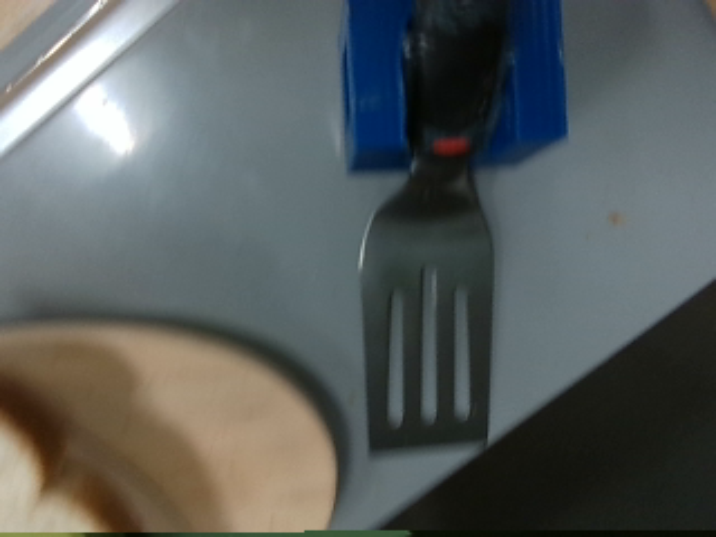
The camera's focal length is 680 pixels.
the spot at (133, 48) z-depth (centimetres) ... 18.9
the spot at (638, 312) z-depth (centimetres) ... 23.1
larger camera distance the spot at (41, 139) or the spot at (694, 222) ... spot at (694, 222)
